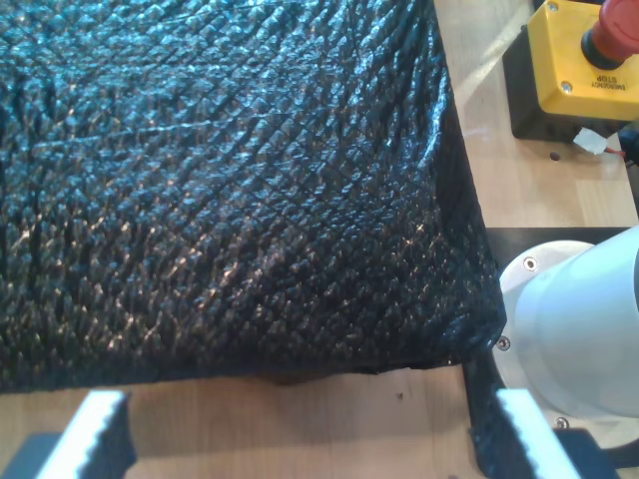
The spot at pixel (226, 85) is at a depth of 28 cm.
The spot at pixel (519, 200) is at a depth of 40 cm.
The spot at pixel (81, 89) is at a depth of 27 cm.
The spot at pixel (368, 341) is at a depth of 25 cm.
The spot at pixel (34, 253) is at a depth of 23 cm.
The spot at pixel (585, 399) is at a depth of 30 cm.
